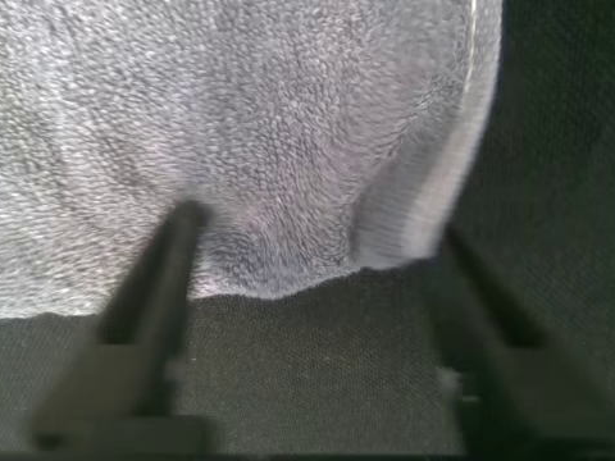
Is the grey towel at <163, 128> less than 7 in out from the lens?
yes

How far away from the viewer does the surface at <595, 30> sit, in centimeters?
10.7 cm

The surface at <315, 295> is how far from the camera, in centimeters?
14.6 cm

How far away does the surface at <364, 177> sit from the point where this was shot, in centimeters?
12.5 cm

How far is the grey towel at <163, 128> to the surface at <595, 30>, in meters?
0.113 m

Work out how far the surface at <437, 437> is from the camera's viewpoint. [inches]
6.9 in

